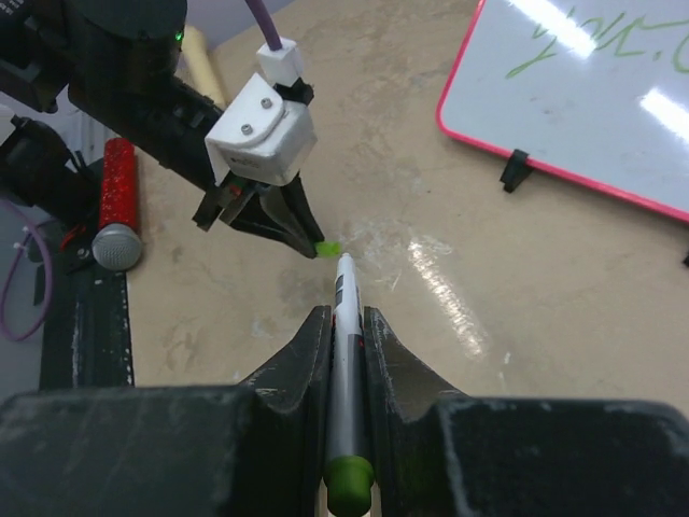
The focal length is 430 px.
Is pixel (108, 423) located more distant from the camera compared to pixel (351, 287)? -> No
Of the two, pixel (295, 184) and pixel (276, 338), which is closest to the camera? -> Pixel (295, 184)
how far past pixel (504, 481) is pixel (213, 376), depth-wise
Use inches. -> 14.4 in
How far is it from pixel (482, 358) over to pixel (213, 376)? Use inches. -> 9.6 in
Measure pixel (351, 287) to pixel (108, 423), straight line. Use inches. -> 5.1 in
